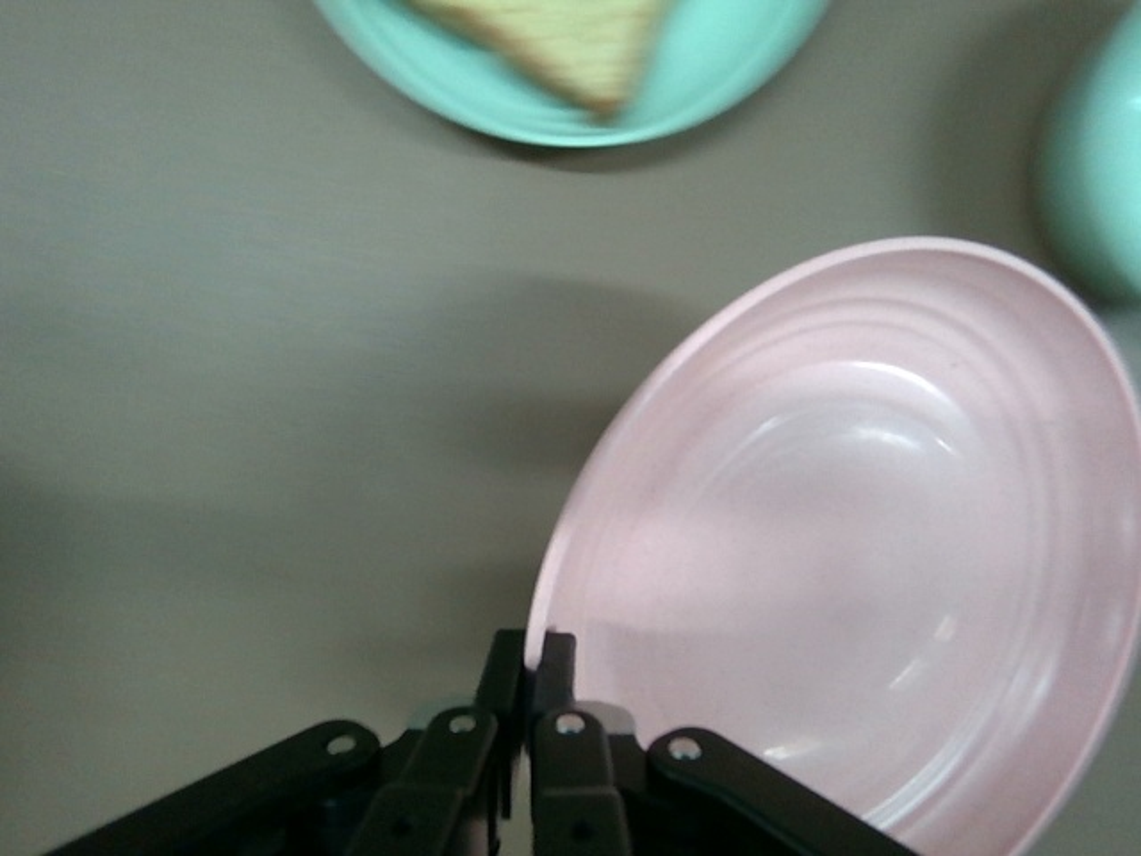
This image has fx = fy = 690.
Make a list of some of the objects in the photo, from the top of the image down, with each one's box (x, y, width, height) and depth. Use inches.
1. bread slice: [406, 0, 266, 119]; 9.3 in
2. turquoise plate: [316, 0, 511, 148]; 9.9 in
3. turquoise cup: [1036, 2, 105, 301]; 9.5 in

